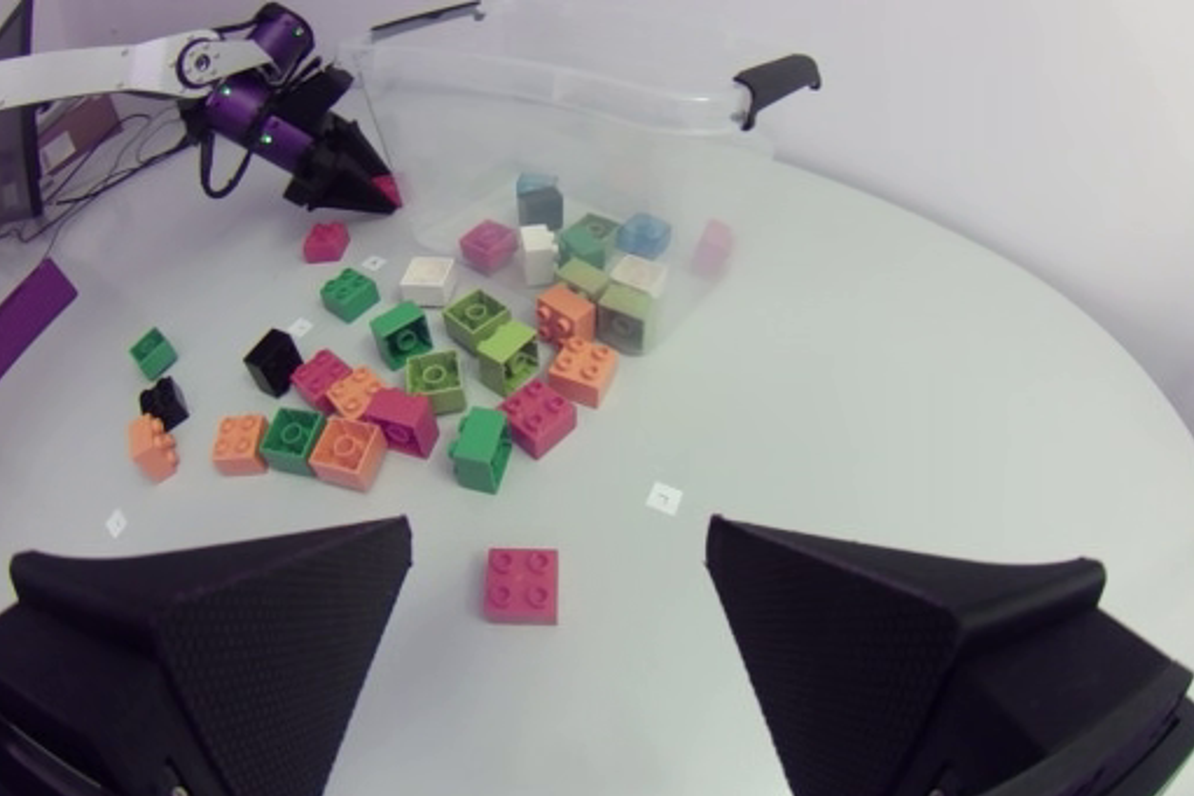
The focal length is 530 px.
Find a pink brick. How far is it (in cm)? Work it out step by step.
Position in the image: (396, 412)
Opposite edges: (366, 412), (439, 430)
Apparent size = √((439 - 366)² + (430 - 412)²) = 75 px
True size ≈ 4.0 cm
Distance from the camera = focal length · true size / apparent size = 530 · 4.0 / 75 = 28.3 cm
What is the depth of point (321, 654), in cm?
6.7
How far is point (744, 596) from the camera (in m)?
0.09
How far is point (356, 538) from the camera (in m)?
0.08
